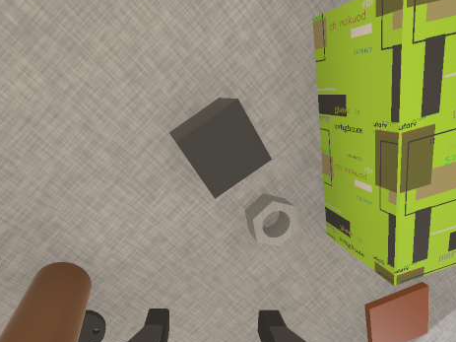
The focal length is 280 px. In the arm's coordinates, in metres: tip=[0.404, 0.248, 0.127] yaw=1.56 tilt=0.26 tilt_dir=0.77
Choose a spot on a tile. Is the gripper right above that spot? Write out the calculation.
Tile: at (397, 317)
Spot straight below the gripper: (197, 270)
Gap right in the picture ≈ 0.156 m
Gap up in the picture ≈ -0.055 m
Picture right, in the arm's axes = (cos(yaw), sin(yaw)) = (cos(1.56), sin(1.56)) = (0.011, 1.000)
Picture up, in the arm's axes = (-sin(yaw), cos(yaw)) = (-1.000, 0.011)
Move = gap right × picture right + gap up × picture up = 0.156 × (0.011, 1.000) + (-0.055) × (-1.000, 0.011) = (0.057, 0.155) m
New position = tip + move = (0.404, 0.248) + (0.057, 0.155) = (0.461, 0.403) m
Length of the move = √(0.057² + 0.155²) = 0.165 m
Lined up (within 0.02 m)? 0.165 ≥ 0.02, so no
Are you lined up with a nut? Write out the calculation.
Nut: at (280, 225)
Spot straight below the gripper: (197, 270)
Gap right in the picture ≈ 0.049 m
Gap up in the picture ≈ 0.031 m
Picture right, in the arm's axes = (cos(yaw), sin(yaw)) = (cos(1.56), sin(1.56)) = (0.011, 1.000)
Picture up, in the arm's axes = (-sin(yaw), cos(yaw)) = (-1.000, 0.011)
Move = gap right × picture right + gap up × picture up = 0.049 × (0.011, 1.000) + 0.031 × (-1.000, 0.011) = (-0.030, 0.049) m
New position = tip + move = (0.404, 0.248) + (-0.030, 0.049) = (0.374, 0.297) m
Length of the move = √((-0.030)² + 0.049²) = 0.057 m
Lined up (within 0.02 m)? 0.057 ≥ 0.02, so no
